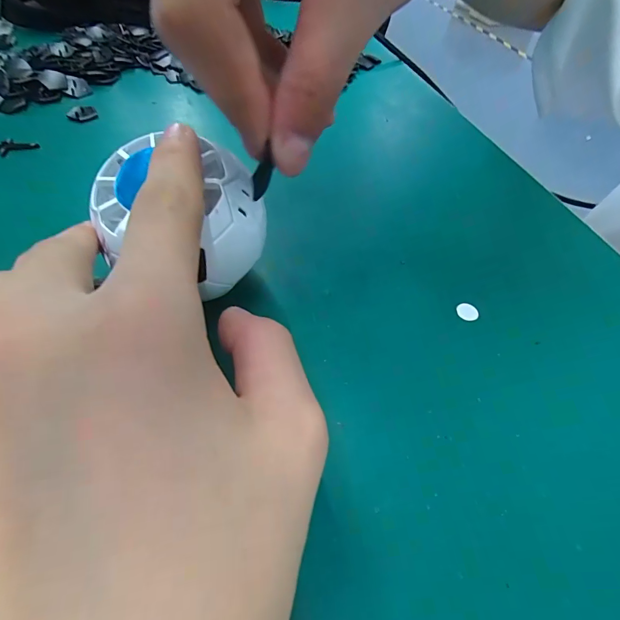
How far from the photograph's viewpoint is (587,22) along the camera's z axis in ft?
0.746

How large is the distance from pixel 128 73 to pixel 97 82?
0.093ft

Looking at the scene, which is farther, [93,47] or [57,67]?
[93,47]

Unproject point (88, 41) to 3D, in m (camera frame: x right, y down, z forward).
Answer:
(-0.193, -0.233, 0.327)

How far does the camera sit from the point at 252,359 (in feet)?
0.340

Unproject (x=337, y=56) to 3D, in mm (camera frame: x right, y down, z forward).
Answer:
(8, -71, 105)

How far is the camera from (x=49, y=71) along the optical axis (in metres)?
0.277

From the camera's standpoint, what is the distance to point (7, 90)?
265mm

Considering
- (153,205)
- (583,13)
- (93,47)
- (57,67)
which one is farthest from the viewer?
(93,47)

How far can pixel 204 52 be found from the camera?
0.096m

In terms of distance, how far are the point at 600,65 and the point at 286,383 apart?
30.1cm

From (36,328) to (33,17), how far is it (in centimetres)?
44.5

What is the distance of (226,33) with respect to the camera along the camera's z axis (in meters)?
0.093

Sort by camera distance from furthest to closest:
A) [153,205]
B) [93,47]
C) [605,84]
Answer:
[93,47], [605,84], [153,205]

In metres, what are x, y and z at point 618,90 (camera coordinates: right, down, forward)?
(0.203, -0.145, 0.247)

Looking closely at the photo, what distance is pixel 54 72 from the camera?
0.277m

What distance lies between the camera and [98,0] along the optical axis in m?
0.368

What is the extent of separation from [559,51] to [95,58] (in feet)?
1.139

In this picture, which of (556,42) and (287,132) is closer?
(287,132)

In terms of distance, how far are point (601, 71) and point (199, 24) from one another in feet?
0.919

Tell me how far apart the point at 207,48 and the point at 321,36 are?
31mm

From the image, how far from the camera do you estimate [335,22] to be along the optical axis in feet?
0.333

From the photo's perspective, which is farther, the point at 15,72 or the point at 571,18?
the point at 15,72
